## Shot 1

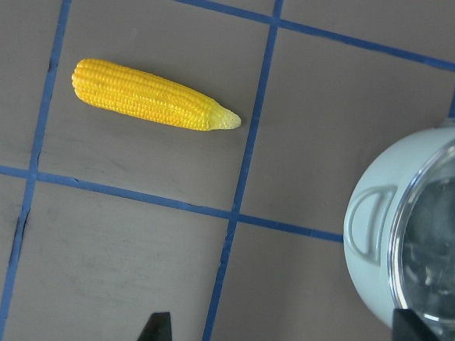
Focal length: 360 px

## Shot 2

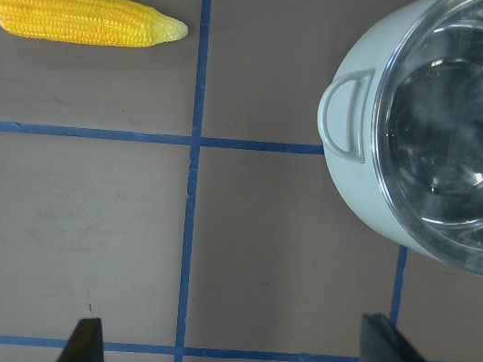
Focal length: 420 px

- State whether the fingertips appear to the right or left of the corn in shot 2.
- Right
